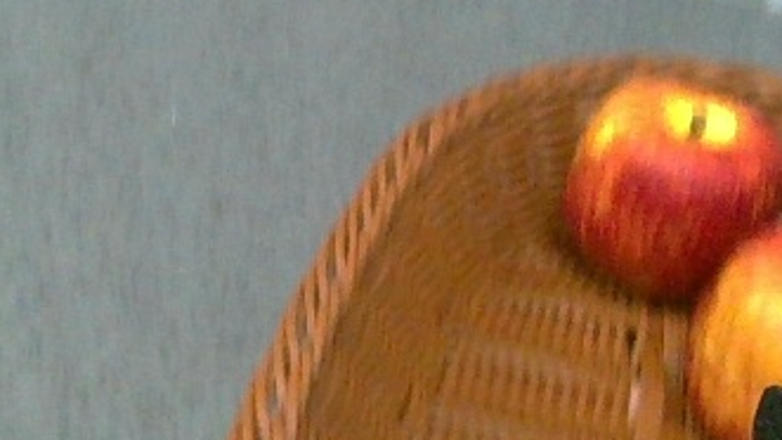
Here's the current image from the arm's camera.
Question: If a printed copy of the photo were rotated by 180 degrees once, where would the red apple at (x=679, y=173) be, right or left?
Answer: left

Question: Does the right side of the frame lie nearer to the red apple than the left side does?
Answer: yes

